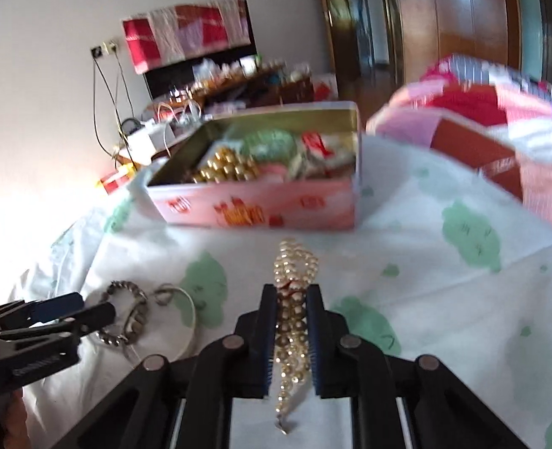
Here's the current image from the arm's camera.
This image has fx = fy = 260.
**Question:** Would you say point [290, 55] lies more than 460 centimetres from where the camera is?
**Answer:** no

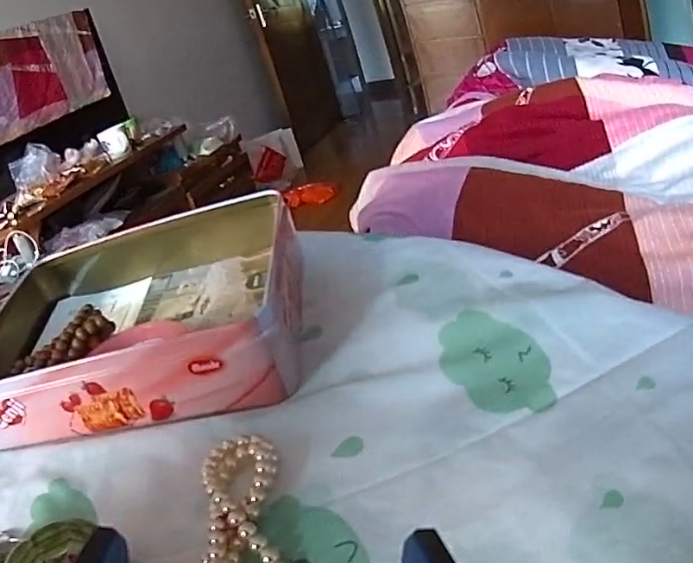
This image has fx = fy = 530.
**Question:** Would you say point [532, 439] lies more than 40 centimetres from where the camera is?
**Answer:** no

